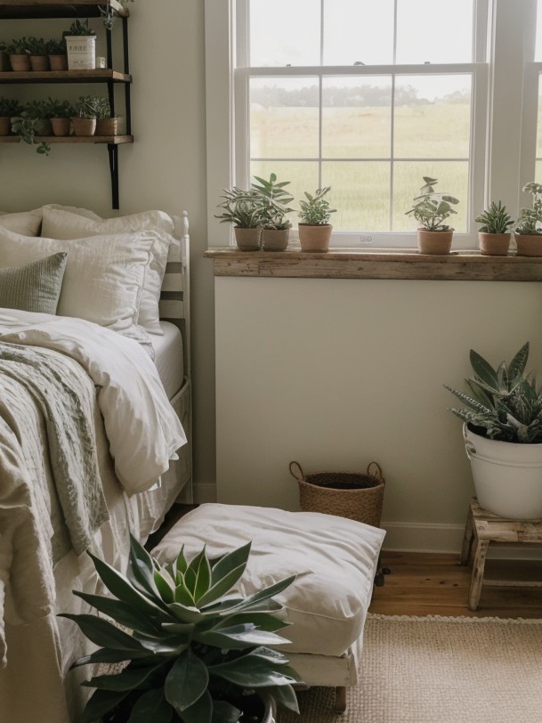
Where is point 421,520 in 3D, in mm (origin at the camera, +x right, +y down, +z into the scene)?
(562, 594, 3370)

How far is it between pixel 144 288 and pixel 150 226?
0.27m

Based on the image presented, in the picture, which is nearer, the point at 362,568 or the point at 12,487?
the point at 12,487

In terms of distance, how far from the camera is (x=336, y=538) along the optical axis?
2.60m

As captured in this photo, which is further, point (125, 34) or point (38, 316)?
point (125, 34)

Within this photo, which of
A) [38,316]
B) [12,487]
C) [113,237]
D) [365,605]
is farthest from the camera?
[113,237]

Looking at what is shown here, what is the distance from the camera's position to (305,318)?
3300 mm

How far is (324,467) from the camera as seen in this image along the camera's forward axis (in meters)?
3.38

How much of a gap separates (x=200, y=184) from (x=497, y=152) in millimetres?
1142

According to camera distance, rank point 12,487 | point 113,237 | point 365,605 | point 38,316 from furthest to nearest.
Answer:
1. point 113,237
2. point 38,316
3. point 365,605
4. point 12,487

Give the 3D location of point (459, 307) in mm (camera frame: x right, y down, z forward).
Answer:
(675, -193, 3216)

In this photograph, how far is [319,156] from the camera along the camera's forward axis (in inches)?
138

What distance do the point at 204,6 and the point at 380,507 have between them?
1980 millimetres

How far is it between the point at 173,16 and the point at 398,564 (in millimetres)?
2222

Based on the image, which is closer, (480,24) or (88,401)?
(88,401)

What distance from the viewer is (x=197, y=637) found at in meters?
1.71

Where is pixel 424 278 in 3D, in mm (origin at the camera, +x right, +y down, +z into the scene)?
(545, -296, 3202)

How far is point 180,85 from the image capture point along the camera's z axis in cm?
349

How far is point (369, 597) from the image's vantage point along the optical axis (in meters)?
2.39

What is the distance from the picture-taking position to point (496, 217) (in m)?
3.18

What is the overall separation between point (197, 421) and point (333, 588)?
1.53 m

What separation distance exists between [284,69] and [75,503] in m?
2.07

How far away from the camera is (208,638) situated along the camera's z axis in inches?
67.0
